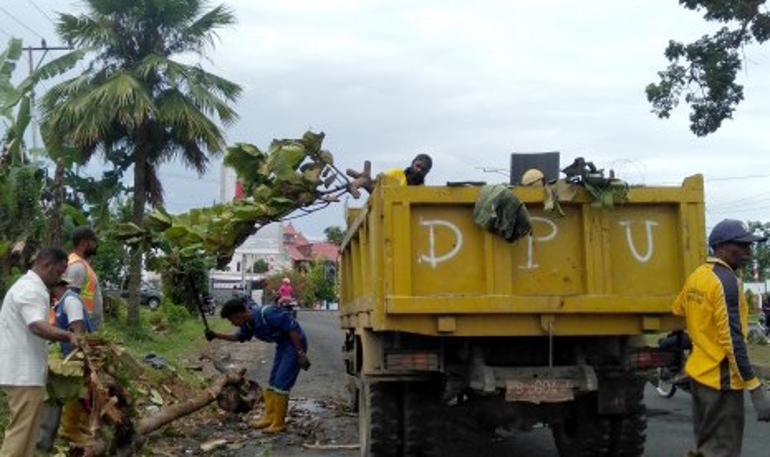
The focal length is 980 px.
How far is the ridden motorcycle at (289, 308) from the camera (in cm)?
1121.5
